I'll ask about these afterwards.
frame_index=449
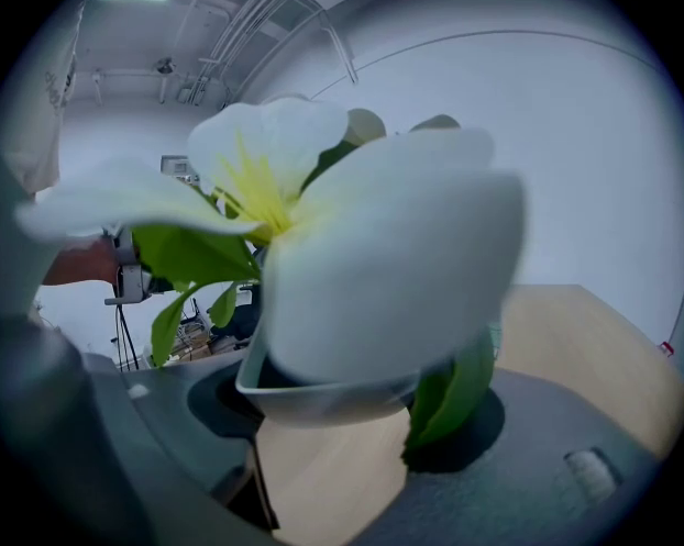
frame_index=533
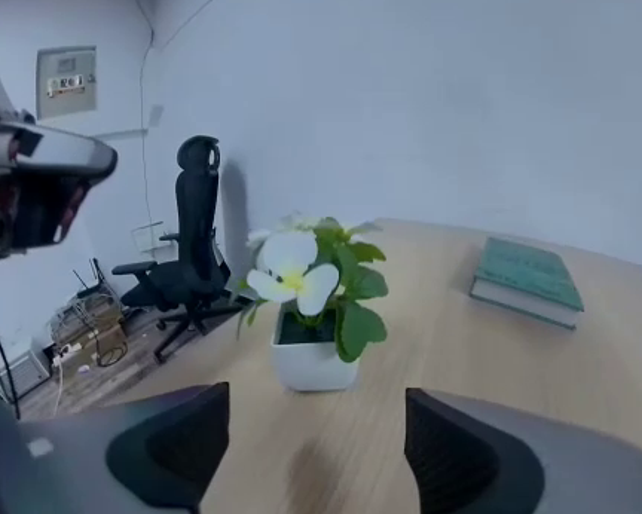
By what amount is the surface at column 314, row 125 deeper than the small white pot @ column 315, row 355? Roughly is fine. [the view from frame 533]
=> 72 cm
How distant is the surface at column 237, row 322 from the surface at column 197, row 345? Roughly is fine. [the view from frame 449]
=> 82 cm
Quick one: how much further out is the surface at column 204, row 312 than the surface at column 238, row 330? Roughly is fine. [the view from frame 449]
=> 41 cm
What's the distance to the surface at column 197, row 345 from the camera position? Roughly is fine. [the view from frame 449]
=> 132 cm
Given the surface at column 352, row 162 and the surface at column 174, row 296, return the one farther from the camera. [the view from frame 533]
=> The surface at column 174, row 296
